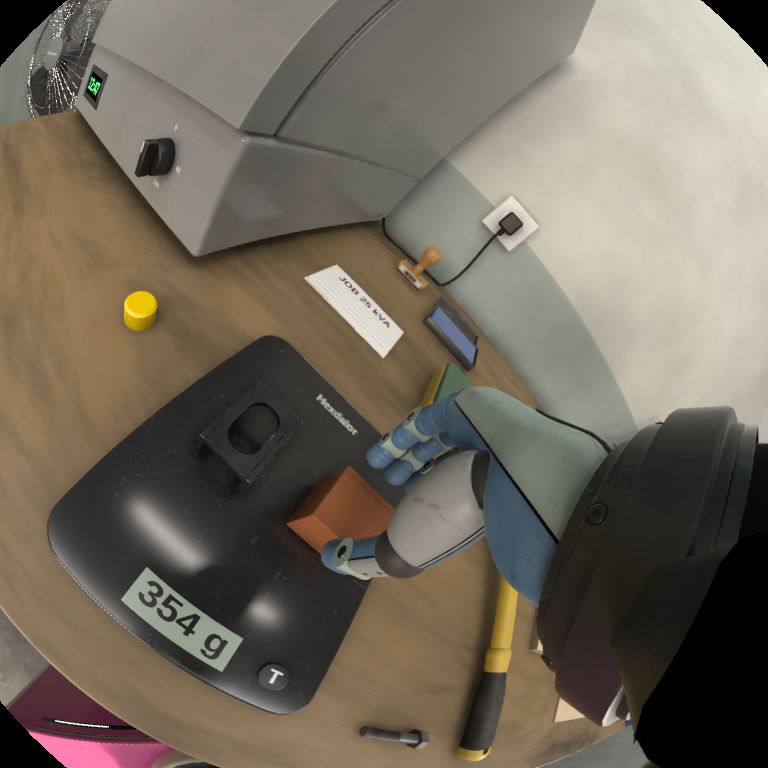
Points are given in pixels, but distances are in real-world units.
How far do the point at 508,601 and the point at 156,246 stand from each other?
469mm

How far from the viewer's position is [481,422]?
8.7cm

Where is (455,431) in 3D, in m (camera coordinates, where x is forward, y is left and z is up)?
(0.098, -0.024, -0.016)

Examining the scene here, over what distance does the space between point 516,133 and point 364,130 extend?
39.8 centimetres

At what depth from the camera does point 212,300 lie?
21.8 centimetres

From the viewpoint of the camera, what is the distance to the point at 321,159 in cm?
22.0

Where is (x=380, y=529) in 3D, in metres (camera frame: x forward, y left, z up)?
(0.155, 0.002, -0.082)

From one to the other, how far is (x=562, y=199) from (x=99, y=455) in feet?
2.35

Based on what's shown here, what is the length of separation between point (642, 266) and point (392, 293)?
1.745ft

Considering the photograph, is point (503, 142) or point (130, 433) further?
point (503, 142)

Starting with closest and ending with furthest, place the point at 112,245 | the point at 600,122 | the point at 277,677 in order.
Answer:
1. the point at 277,677
2. the point at 112,245
3. the point at 600,122

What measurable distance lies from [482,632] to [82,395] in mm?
381

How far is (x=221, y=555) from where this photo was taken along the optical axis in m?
0.12

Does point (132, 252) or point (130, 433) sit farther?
point (132, 252)

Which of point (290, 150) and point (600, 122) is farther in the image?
point (600, 122)

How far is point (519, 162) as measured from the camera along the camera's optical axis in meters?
0.42

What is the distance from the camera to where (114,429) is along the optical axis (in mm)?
125

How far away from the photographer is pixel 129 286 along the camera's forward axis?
16.6cm

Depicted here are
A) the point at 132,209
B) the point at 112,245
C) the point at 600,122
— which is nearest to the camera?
the point at 112,245

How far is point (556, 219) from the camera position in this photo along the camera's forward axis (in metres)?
0.46

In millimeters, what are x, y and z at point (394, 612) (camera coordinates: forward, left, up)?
(180, -8, -172)

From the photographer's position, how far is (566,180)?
407 millimetres

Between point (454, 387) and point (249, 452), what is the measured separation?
242 mm
